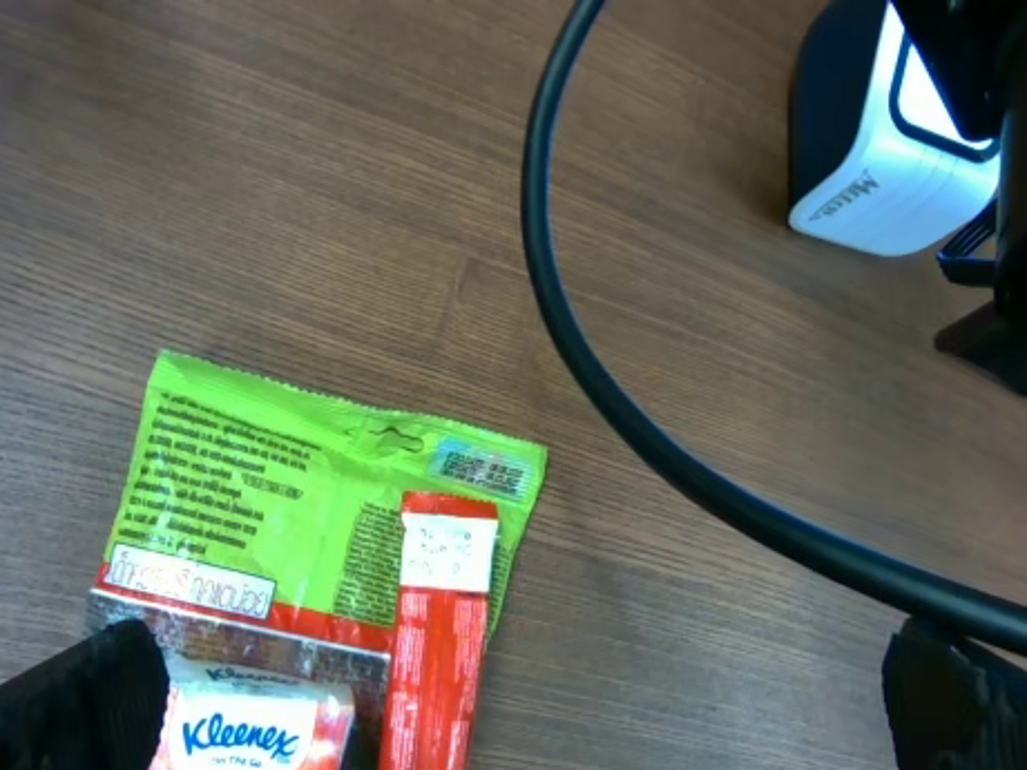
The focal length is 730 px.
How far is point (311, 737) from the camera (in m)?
0.19
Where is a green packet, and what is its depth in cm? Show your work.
Location: (255, 536)
Edges: (294, 634), (350, 402)
Size in the image = √((350 - 294)² + (634 - 402)²) = 239 px
Real size ≈ 7.7 cm
Depth = focal length × real size / size in the image = 730 × 7.7 / 239 = 23.5 cm
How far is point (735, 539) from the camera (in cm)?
32.4
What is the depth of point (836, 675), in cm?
33.1
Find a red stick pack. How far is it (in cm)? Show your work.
Location: (449, 523)
Edges: (396, 647), (481, 654)
Size in the image = √((481 - 396)² + (654 - 647)²) = 85 px
Real size ≈ 2.8 cm
Depth = focal length × real size / size in the image = 730 × 2.8 / 85 = 24.0 cm
